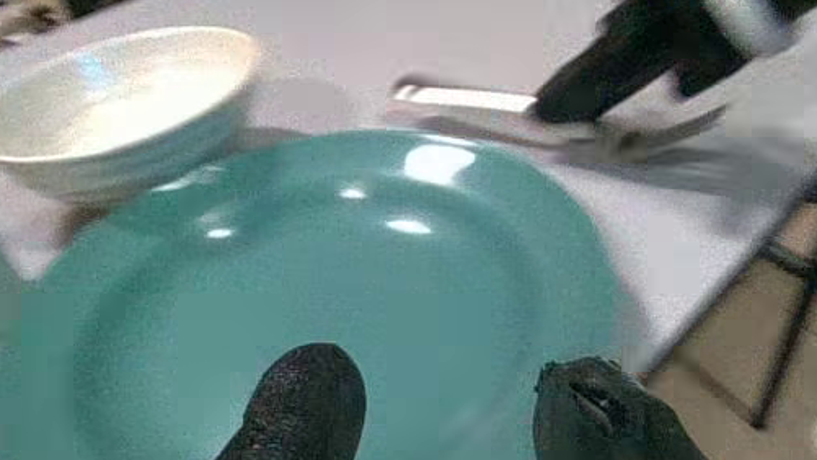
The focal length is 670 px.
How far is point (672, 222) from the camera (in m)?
0.290
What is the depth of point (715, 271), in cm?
26.5
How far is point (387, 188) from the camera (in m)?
0.311
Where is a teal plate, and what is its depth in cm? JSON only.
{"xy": [428, 253], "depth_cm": 28.5}
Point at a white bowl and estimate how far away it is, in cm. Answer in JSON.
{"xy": [113, 119], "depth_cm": 39.4}
